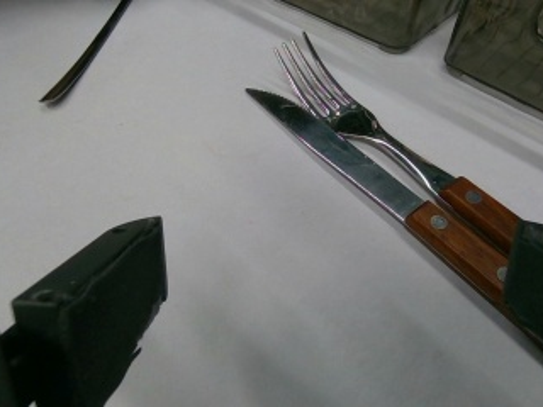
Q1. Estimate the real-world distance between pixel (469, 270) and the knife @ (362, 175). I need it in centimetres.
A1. Around 5.4 centimetres, point to point.

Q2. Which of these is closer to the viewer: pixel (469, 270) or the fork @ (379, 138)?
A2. Pixel (469, 270) is closer.

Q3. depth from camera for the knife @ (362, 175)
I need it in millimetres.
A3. 150 millimetres, roughly.

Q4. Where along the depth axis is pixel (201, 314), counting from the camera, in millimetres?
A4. 124 millimetres or so.

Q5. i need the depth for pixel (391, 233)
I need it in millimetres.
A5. It's 136 millimetres away.

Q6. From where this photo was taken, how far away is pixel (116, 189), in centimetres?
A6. The camera is 16.0 centimetres from pixel (116, 189).

